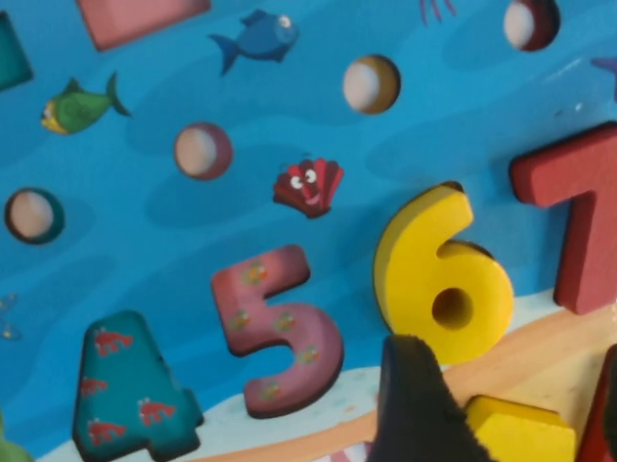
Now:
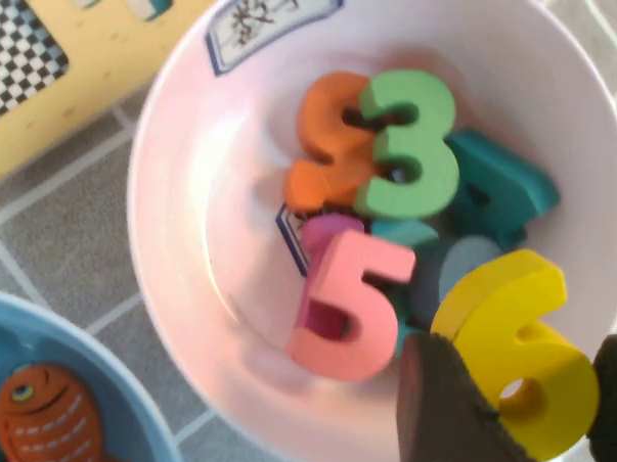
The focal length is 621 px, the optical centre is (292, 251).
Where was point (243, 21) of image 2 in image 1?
out of view
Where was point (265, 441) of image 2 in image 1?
out of view
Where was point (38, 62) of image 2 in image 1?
out of view
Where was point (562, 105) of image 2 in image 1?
out of view
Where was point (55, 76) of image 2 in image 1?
out of view
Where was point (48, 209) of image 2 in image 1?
out of view
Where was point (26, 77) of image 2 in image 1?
out of view
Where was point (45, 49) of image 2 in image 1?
out of view
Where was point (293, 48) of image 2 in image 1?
out of view
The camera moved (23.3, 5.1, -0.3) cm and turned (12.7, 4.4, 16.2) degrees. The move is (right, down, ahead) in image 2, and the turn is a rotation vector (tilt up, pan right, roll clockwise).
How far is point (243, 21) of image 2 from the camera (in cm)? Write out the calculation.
In image 1: out of view, so can't triangulate
Depth by eye ≈ 13.8 cm
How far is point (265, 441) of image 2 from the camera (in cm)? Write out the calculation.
In image 1: out of view, so can't triangulate
Depth by eye ≈ 13.8 cm
